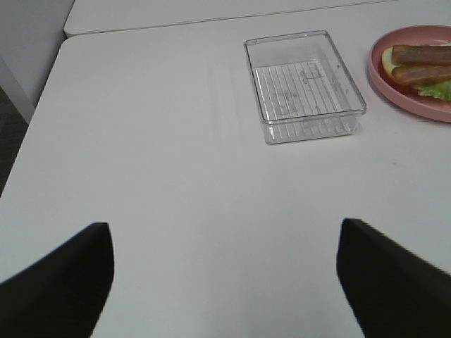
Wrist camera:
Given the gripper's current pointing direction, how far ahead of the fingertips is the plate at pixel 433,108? ~13.7 inches.
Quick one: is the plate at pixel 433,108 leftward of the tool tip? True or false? False.
